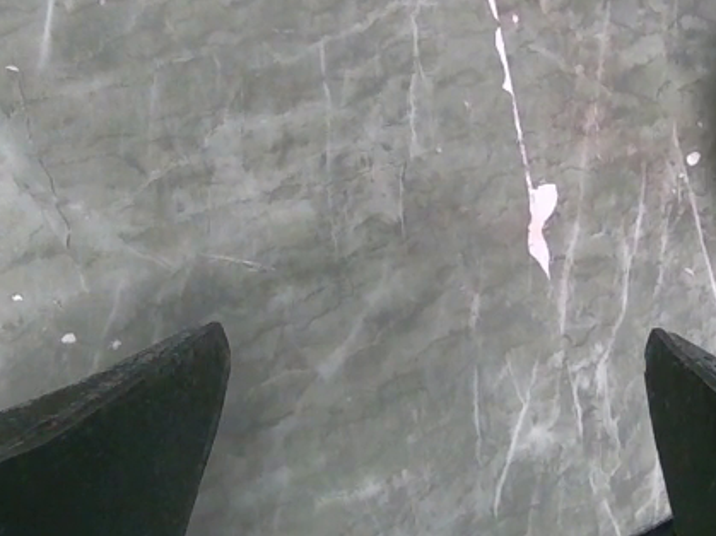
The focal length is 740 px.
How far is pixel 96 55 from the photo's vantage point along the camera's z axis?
0.202 m

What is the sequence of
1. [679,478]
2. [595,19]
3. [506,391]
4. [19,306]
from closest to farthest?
1. [679,478]
2. [19,306]
3. [506,391]
4. [595,19]

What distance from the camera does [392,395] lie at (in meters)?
0.229

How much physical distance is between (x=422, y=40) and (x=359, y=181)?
0.053m

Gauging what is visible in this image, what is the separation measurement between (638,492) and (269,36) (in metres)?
0.205

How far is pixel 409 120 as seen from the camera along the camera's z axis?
23.6cm

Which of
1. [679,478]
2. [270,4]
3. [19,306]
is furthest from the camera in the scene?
[270,4]

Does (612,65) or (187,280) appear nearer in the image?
(187,280)

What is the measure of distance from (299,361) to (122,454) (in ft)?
0.365

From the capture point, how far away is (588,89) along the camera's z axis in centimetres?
26.6

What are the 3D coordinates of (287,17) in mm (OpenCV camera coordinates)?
(-20, -74, 222)

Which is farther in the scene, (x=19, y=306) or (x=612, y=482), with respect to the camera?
(x=612, y=482)

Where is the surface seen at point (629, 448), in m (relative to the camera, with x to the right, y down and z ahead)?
(0.101, 0.067, 0.264)

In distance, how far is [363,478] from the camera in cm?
22.4

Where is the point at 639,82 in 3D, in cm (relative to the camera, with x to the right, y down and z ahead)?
(11.1, -7.3, 27.6)

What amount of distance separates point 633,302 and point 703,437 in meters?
0.165

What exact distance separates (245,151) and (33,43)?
0.058 metres

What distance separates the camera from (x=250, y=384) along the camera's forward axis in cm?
21.3

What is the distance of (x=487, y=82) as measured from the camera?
24.8cm

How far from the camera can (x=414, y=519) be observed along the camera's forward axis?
230 mm

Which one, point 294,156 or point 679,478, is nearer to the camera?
point 679,478

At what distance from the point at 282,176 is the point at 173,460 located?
109 mm

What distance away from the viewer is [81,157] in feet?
0.655
